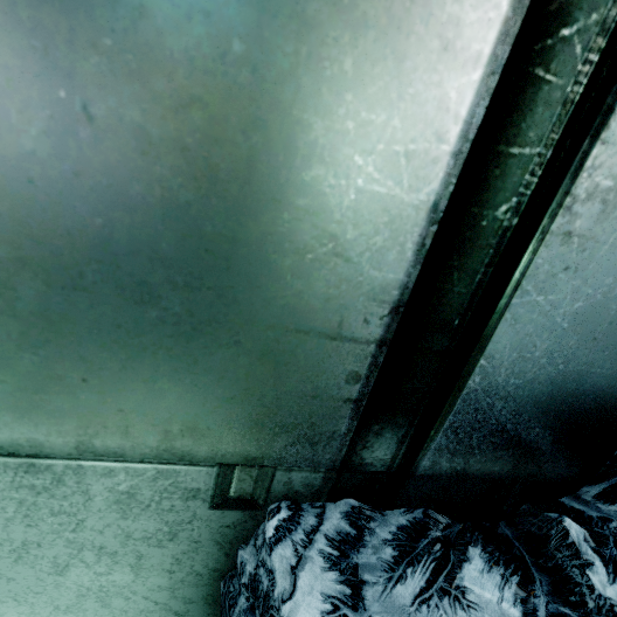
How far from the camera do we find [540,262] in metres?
0.77

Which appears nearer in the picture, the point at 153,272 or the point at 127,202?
the point at 127,202

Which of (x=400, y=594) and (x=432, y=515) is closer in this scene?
(x=400, y=594)

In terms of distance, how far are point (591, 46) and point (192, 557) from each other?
1.44 m

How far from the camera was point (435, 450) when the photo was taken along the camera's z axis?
0.99 metres

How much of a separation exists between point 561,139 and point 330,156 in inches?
16.7

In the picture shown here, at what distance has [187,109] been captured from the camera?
563 millimetres

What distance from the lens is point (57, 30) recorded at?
1.65 feet

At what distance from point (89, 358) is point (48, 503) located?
0.43m

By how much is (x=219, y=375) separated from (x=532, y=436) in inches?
34.4

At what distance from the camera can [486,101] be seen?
0.62m

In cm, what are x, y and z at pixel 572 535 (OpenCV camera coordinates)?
(62, 53, 85)

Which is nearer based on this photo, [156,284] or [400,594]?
[156,284]

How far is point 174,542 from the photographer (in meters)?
1.00

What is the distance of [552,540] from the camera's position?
0.93m

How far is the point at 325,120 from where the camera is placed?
1.96 ft

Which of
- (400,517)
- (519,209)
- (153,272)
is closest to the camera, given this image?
(153,272)

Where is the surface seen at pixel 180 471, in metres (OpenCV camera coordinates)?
(-0.30, 0.39, 0.89)

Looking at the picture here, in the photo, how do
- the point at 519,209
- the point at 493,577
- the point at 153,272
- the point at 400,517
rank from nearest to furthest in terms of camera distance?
the point at 153,272 → the point at 519,209 → the point at 493,577 → the point at 400,517

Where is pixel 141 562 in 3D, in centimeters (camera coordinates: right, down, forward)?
(-45, 70, 102)

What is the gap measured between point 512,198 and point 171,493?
3.29 ft

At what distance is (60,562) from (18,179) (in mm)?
959

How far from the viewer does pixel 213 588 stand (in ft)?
3.69
